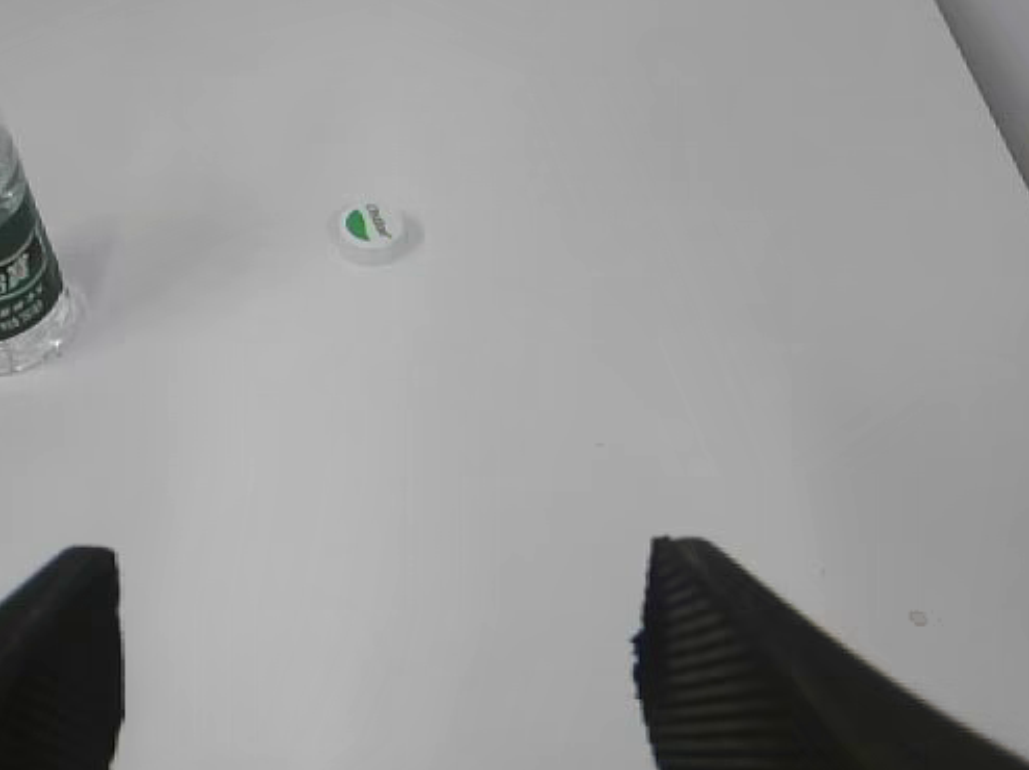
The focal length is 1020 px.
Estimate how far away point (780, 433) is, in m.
0.412
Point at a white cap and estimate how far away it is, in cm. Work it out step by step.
Location: (371, 234)
Edges: (334, 233), (407, 233)
Size in the image = 407 − 334 = 73 px
Real size ≈ 3.3 cm
Distance from the camera = focal length × real size ÷ size in the image = 1020 × 3.3 ÷ 73 = 46.1 cm
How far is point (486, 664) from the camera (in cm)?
35.3
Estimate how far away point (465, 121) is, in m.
0.524
